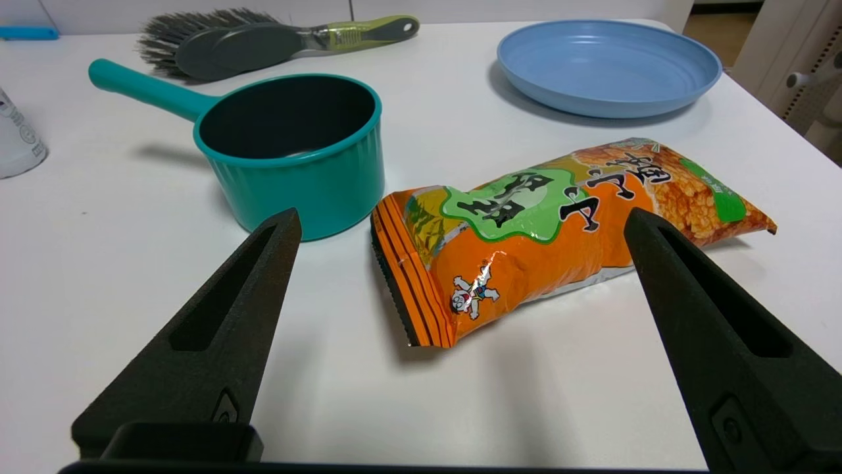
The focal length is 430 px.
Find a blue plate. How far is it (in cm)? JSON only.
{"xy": [608, 65], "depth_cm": 44.0}
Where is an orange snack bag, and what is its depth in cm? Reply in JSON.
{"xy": [559, 216], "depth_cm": 19.5}
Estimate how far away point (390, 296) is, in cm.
23.5
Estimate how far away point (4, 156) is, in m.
0.323
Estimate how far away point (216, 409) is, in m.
0.071
